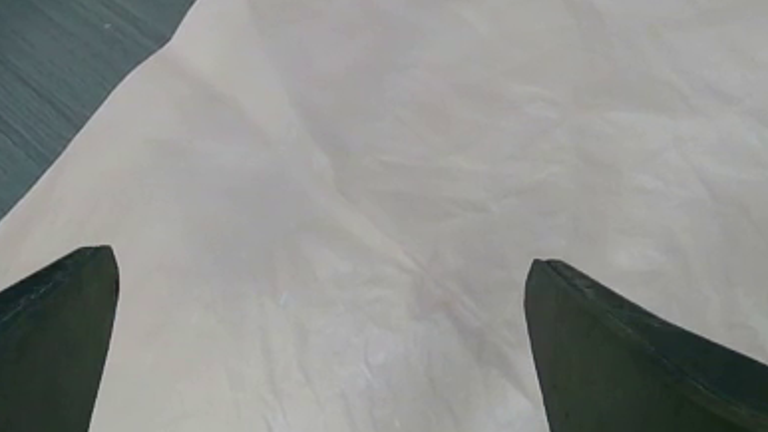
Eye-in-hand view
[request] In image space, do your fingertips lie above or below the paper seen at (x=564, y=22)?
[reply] below
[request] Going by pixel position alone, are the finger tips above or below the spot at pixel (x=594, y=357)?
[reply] above
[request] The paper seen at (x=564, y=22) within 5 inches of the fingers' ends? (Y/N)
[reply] N
